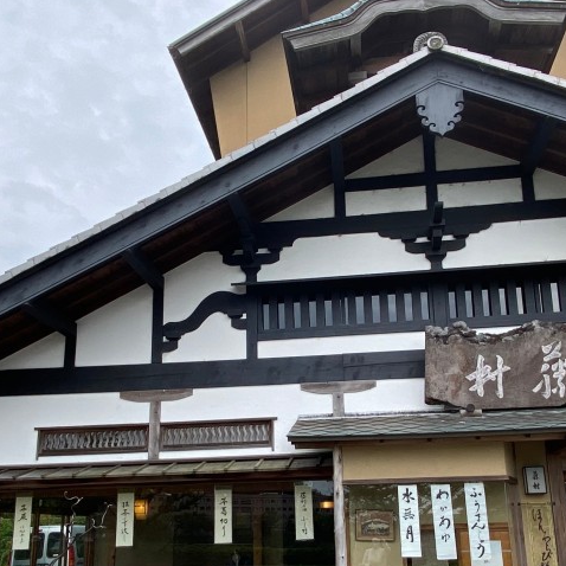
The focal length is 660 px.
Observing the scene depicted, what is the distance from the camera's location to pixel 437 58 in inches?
338

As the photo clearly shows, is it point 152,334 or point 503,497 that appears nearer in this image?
point 503,497

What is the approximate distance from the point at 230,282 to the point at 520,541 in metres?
5.13

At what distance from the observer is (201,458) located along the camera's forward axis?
847cm

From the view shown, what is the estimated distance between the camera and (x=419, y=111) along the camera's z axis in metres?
8.41

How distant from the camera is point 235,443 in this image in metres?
8.54

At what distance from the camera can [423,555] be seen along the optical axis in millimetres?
7592

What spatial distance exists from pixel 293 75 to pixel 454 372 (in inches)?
220

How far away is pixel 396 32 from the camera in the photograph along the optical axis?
10.9 metres

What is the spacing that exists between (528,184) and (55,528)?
8082 millimetres

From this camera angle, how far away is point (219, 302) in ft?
30.7

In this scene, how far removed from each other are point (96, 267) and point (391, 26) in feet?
19.4

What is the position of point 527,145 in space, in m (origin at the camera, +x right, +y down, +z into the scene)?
(3.33, -1.83, 9.32)

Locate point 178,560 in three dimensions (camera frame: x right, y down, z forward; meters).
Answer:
(-1.39, 3.66, 8.36)

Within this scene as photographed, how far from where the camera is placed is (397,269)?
9216mm

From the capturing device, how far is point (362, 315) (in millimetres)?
9113

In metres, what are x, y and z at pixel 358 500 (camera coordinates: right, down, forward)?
(0.92, 2.69, 7.89)

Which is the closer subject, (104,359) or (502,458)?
(502,458)

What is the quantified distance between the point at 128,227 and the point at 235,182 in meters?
1.42

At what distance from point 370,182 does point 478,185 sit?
153cm
